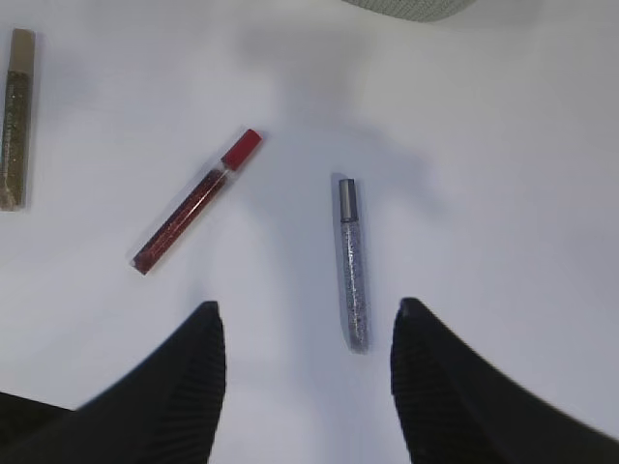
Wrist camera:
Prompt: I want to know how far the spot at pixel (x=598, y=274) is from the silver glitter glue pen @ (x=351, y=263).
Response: 8.0 inches.

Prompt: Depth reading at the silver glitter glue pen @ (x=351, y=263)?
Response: 13.9 inches.

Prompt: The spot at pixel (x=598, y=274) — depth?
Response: 15.1 inches.

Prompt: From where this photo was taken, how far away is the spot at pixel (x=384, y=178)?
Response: 14.7 inches.

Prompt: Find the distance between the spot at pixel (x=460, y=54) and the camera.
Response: 15.3 inches.

